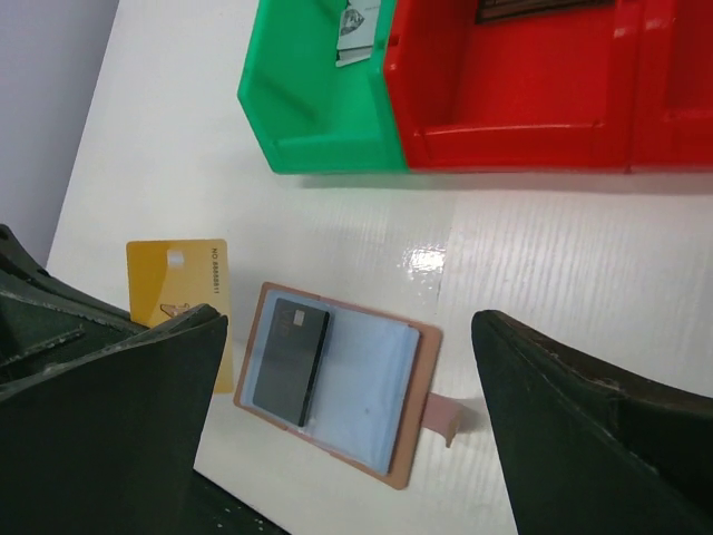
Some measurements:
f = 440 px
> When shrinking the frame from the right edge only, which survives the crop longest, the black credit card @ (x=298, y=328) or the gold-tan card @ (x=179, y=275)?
the gold-tan card
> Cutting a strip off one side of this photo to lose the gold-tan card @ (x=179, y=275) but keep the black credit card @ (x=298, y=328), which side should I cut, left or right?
left
